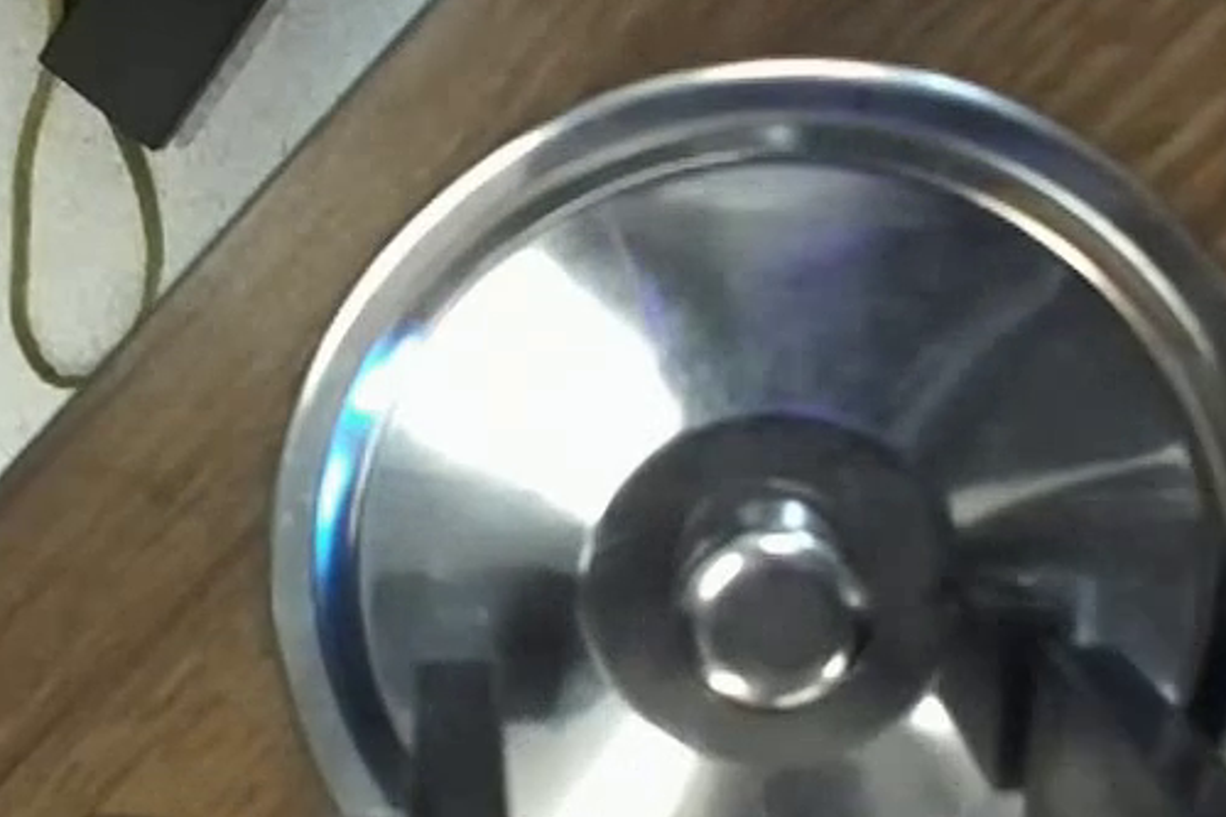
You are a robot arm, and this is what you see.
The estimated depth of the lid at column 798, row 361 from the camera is 0.171 m.
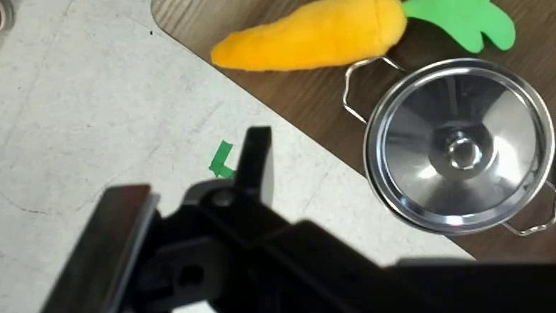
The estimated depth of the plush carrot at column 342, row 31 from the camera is 0.270 m.
